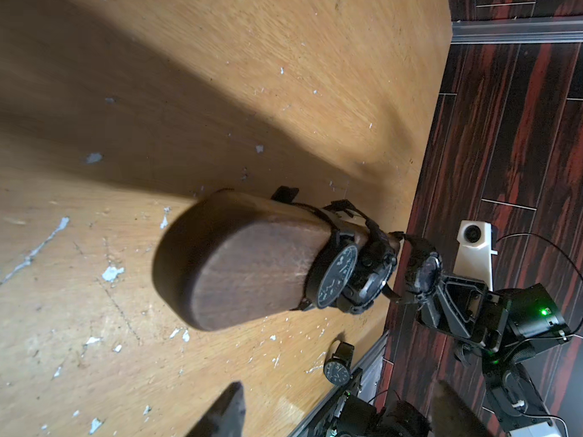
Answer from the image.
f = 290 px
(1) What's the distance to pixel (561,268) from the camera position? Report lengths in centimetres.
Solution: The camera is 52.7 cm from pixel (561,268).
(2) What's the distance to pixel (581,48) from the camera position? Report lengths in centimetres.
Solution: The camera is 53.3 cm from pixel (581,48).
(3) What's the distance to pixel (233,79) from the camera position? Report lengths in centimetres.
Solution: The camera is 19.1 cm from pixel (233,79).
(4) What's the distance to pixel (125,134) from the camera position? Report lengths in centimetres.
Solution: The camera is 15.1 cm from pixel (125,134).
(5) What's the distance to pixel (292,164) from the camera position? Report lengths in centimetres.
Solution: The camera is 25.7 cm from pixel (292,164).
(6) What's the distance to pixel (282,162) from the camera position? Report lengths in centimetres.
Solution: The camera is 24.6 cm from pixel (282,162).
